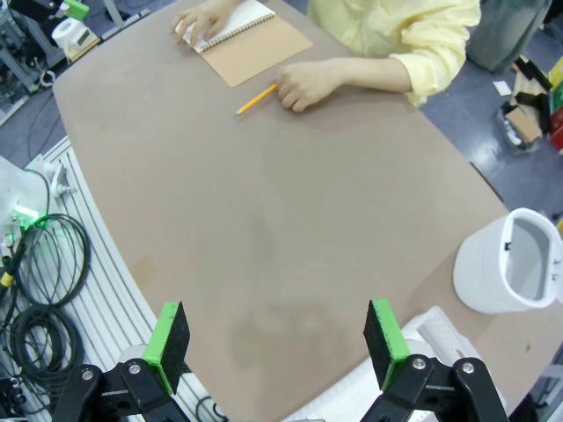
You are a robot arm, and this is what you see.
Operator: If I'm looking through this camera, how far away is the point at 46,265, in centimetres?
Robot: 61.8 cm
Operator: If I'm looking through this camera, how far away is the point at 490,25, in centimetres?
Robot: 144.3 cm
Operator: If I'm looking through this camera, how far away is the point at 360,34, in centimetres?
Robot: 61.1 cm
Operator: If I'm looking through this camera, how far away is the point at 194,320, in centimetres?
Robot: 45.2 cm
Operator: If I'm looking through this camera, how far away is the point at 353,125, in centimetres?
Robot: 54.7 cm
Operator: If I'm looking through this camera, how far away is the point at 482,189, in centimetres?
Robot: 50.8 cm
